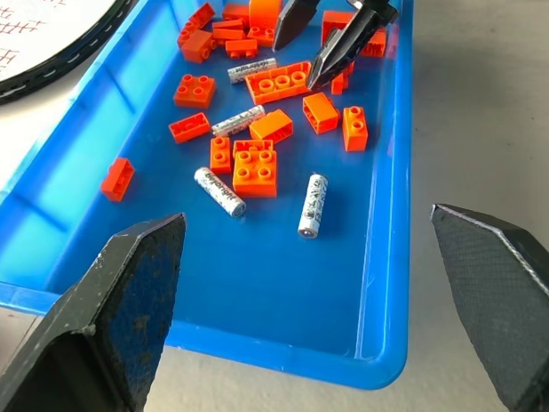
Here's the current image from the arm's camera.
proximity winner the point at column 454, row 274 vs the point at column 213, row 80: point at column 454, row 274
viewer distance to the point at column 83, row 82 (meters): 0.251
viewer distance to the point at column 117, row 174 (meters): 0.262
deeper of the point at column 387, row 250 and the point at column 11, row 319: point at column 11, row 319
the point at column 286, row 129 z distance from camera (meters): 0.278
